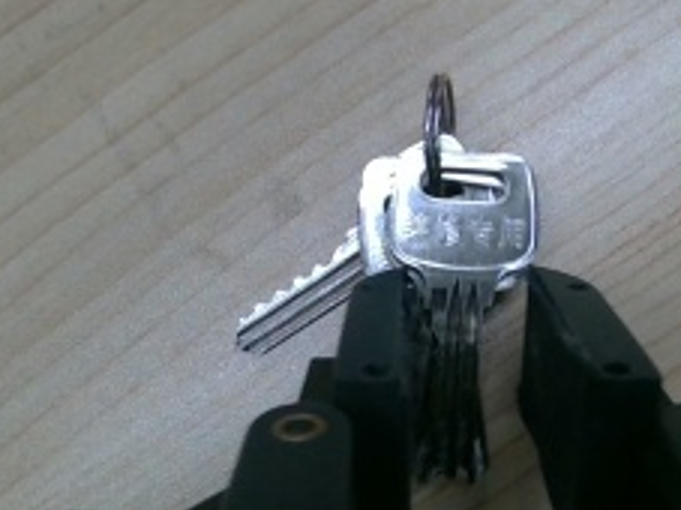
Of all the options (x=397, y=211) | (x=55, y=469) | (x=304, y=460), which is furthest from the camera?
(x=55, y=469)

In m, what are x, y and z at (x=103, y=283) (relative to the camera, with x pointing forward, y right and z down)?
(0.122, -0.042, 0.005)

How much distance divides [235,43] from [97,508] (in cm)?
8.7

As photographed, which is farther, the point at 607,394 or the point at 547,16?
the point at 547,16

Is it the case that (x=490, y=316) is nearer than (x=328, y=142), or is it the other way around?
(x=490, y=316)

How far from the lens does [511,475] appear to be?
0.106 meters

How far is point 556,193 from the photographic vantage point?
0.370 feet

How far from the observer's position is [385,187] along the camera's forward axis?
98mm

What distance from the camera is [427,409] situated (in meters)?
0.091

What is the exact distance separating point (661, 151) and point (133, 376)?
102mm

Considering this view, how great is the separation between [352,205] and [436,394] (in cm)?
4.1

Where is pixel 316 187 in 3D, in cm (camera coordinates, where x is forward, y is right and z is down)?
(11.9, -0.4, -1.2)

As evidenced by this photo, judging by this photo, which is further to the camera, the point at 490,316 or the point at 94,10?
the point at 94,10

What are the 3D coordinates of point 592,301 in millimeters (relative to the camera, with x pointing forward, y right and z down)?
(82, 33, 6)

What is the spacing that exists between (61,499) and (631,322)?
104 mm

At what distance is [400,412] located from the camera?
7.1 cm

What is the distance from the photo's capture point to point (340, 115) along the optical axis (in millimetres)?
121

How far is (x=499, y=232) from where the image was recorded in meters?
0.092

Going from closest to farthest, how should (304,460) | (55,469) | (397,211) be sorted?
(304,460) < (397,211) < (55,469)

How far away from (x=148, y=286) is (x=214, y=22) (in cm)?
5.1

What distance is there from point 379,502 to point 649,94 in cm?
8.6

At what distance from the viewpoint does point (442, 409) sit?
3.60 inches

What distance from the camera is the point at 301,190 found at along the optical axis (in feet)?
0.392
